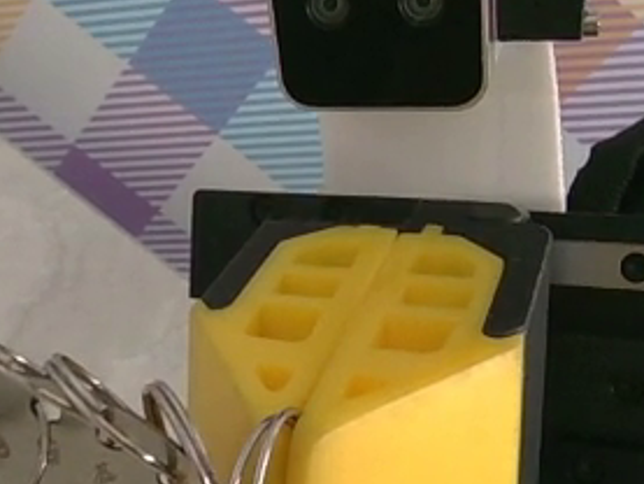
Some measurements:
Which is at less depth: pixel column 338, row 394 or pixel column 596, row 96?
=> Pixel column 338, row 394, it seems.
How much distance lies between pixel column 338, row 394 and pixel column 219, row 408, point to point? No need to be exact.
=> My estimate is 2 cm.
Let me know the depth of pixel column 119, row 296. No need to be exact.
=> Maybe 63 cm.
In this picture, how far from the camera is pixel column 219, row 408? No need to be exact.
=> Pixel column 219, row 408 sits about 12 cm away.
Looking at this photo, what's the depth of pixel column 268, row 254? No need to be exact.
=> Estimated at 16 cm.
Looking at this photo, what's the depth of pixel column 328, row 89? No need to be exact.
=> Approximately 18 cm.
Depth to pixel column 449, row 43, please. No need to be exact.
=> Roughly 17 cm from the viewpoint.
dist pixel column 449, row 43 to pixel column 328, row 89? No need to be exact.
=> 3 cm
